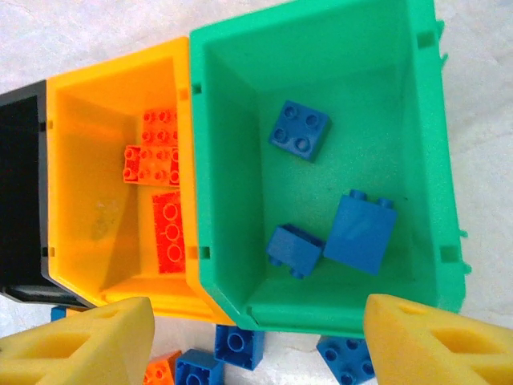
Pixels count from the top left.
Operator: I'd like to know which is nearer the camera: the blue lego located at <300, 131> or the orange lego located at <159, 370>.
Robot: the blue lego
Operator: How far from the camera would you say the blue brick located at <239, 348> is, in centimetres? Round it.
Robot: 22 centimetres
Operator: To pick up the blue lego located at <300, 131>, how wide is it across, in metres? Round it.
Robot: 0.03 metres
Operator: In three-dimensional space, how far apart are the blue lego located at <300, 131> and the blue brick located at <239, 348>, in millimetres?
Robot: 157 millimetres
